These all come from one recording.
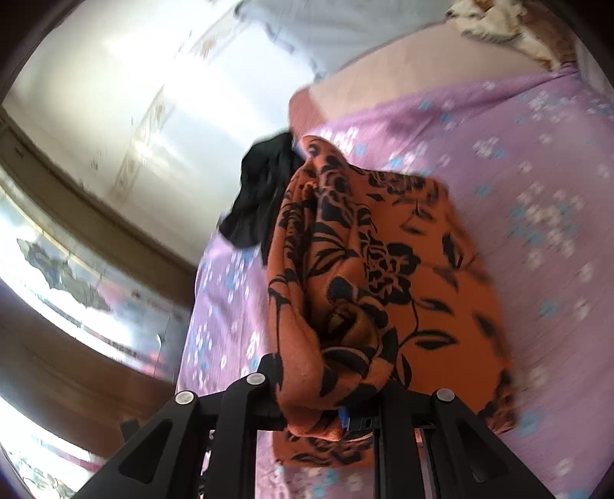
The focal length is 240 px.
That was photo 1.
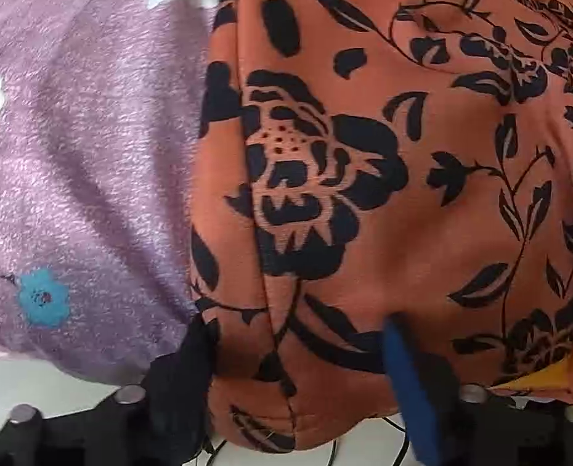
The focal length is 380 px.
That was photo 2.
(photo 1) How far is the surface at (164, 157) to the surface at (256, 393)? Roughly 993 mm in a straight line.
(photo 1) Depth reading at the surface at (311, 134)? It's 460 mm away.
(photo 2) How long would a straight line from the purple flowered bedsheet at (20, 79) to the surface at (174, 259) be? They're about 101 mm apart.
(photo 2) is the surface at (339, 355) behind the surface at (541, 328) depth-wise nope
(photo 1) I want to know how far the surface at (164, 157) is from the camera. About 728 mm.
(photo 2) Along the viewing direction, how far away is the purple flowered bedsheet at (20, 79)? Estimated at 116 mm.
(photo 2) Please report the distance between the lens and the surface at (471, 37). Around 148 mm.
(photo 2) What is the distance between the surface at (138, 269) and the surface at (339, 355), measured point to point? That's roughly 70 mm.
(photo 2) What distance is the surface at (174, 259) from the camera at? 115 mm or so.
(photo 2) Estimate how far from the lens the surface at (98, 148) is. Roughly 117 mm from the viewpoint.
